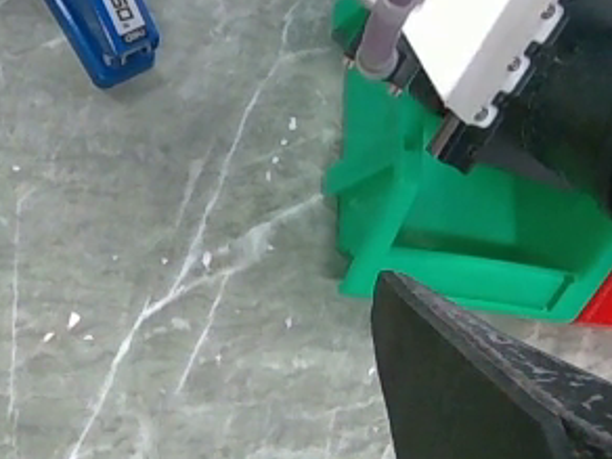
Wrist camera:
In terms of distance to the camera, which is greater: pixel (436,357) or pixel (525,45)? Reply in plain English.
I think pixel (525,45).

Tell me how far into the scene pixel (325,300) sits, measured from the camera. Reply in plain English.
Depth: 15.8 in.

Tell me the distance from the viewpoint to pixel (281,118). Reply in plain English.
16.1 in or so.

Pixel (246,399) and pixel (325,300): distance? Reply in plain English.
Roughly 2.4 in in a straight line.

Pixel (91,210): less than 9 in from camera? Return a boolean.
False

